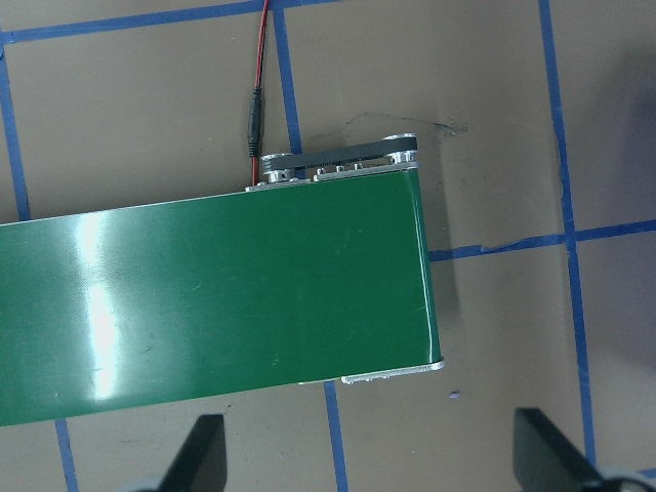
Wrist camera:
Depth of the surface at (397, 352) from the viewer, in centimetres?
37.2 centimetres or so.
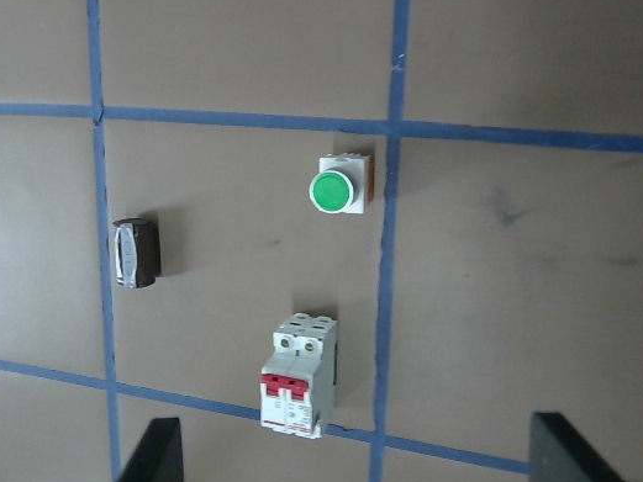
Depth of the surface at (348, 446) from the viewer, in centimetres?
45.3 centimetres or so.
